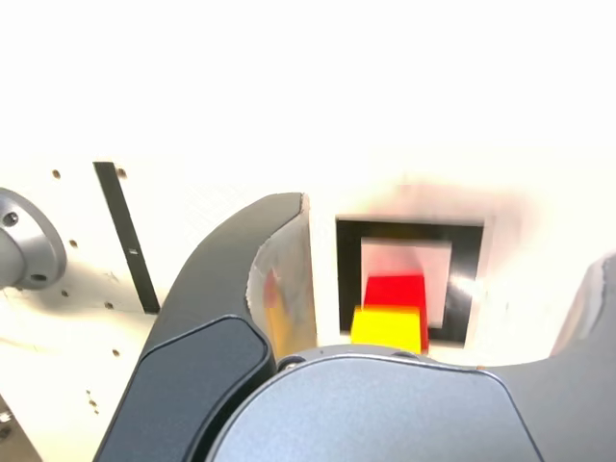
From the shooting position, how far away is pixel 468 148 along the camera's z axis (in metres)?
0.224

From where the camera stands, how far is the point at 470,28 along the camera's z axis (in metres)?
0.196

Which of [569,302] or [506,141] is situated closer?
[506,141]

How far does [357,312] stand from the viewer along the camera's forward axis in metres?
0.247

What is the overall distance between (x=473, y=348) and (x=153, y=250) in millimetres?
272

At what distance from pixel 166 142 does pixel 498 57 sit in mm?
217

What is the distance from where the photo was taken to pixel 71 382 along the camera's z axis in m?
0.453

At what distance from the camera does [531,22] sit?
18.9 centimetres

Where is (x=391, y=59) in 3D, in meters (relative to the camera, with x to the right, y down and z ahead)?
(0.049, -0.098, 0.212)

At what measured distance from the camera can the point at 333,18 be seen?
0.209 meters

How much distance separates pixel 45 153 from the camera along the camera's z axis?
30.2 centimetres

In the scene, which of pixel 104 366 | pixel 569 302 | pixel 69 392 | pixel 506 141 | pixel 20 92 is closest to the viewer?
pixel 506 141

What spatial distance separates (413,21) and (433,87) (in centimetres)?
3.6

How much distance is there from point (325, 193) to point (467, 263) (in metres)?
0.108

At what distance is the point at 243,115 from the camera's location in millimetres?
248

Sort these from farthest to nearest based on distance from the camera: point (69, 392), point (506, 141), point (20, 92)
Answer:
1. point (69, 392)
2. point (20, 92)
3. point (506, 141)

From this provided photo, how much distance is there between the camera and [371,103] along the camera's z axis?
0.225 meters

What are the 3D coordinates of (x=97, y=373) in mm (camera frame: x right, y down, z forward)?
(-240, 165, 431)

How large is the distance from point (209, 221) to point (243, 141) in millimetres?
73

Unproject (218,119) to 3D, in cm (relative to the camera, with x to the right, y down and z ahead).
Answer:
(-5.8, -7.5, 25.3)

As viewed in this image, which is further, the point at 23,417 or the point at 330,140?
the point at 23,417

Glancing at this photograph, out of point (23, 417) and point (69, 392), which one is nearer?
point (69, 392)

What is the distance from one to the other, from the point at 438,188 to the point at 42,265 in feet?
1.138
